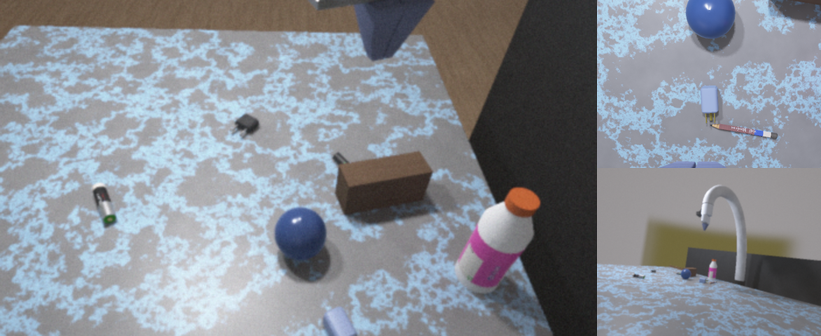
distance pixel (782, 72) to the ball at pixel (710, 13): 15 cm.
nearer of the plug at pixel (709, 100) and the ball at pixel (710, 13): The ball.
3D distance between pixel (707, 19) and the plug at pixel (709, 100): 12 cm.
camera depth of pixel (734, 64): 42 cm.
